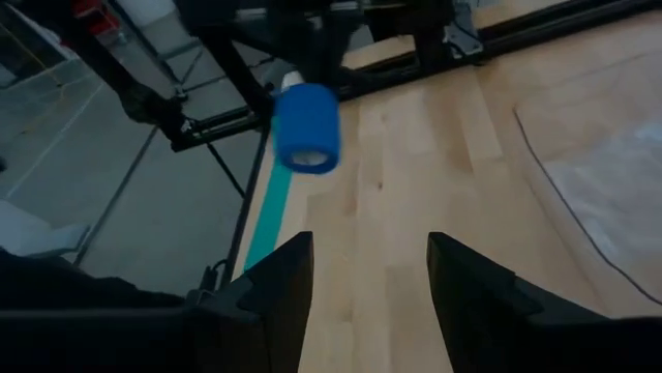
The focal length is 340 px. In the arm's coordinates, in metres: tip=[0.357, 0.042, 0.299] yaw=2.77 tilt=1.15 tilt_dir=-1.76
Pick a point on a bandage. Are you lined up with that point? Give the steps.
Bandage: pixel (307, 126)
Where the gripper would land if lowered straight down: below the image
Offset right in the image ≈ -0.043 m
Offset up in the image ≈ 0.125 m
Image right, in the arm's axes = (cos(yaw), sin(yaw)) = (cos(2.77), sin(2.77)) = (-0.932, 0.363)
Image up, in the arm's axes = (-sin(yaw), cos(yaw)) = (-0.363, -0.932)
Move = offset right × image right + offset up × image up = -0.043 × (-0.932, 0.363) + 0.125 × (-0.363, -0.932) = (-0.005, -0.132) m
Goal = tip + move = (0.357, 0.042) + (-0.005, -0.132) = (0.352, -0.090) m
Length of the move = √((-0.005)² + (-0.132)²) = 0.132 m
Lined up (within 0.02 m)? 0.132 ≥ 0.02, so no
